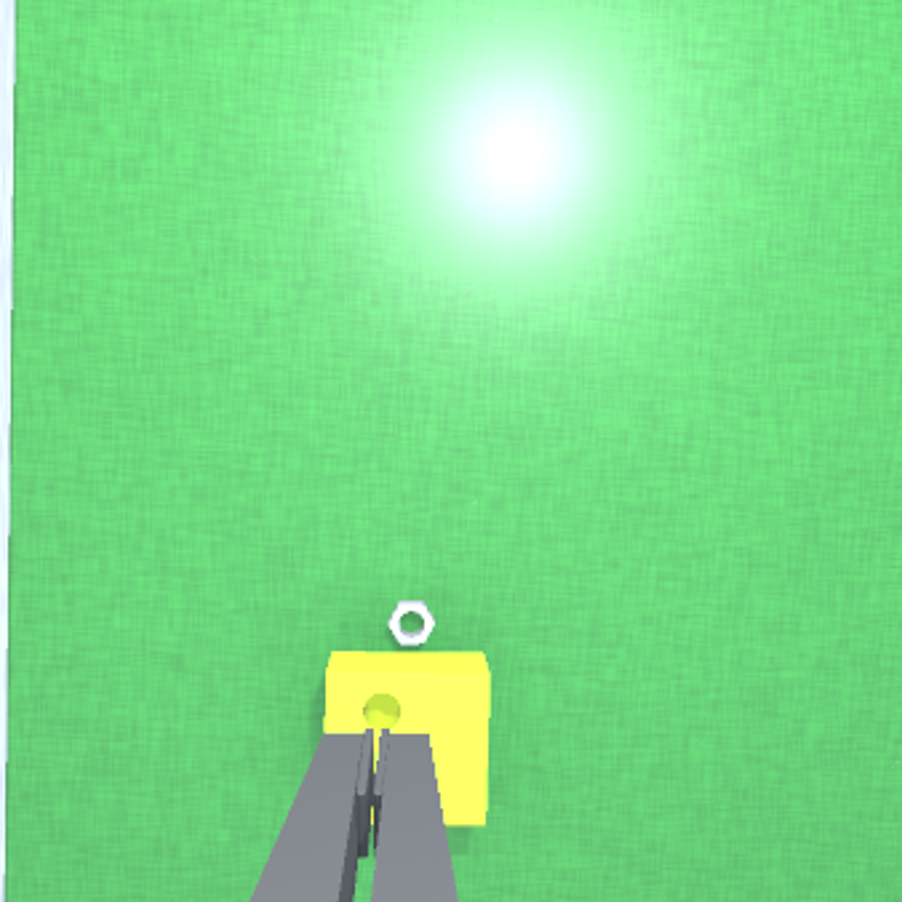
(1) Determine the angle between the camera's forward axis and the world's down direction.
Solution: 4°
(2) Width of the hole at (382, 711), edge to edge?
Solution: 15 millimetres
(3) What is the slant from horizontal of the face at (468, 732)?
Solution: 0°
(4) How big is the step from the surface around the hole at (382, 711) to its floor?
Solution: 18 millimetres
